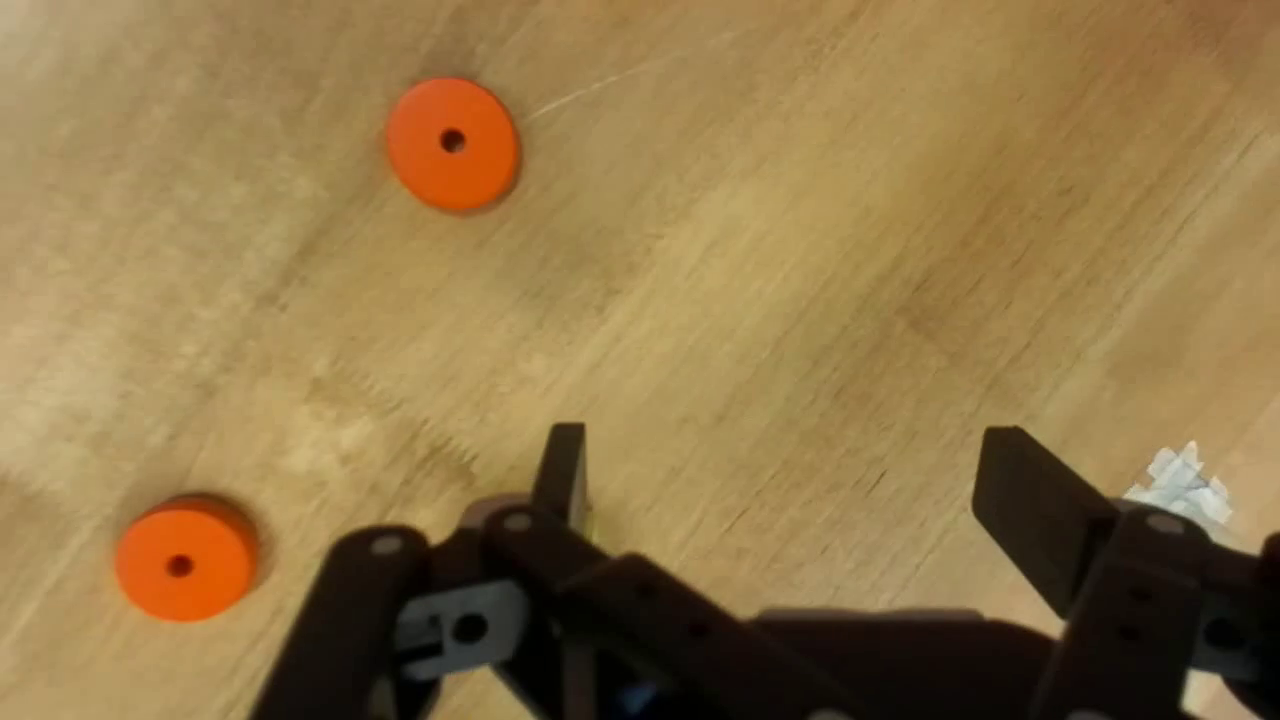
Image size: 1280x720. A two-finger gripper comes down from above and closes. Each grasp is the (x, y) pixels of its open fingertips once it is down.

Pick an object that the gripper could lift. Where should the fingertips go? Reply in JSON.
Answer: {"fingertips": [[106, 494], [276, 609]]}

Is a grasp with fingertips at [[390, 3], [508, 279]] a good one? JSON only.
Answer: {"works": true}

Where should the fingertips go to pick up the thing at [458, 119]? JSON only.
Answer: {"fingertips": [[360, 180], [546, 112]]}

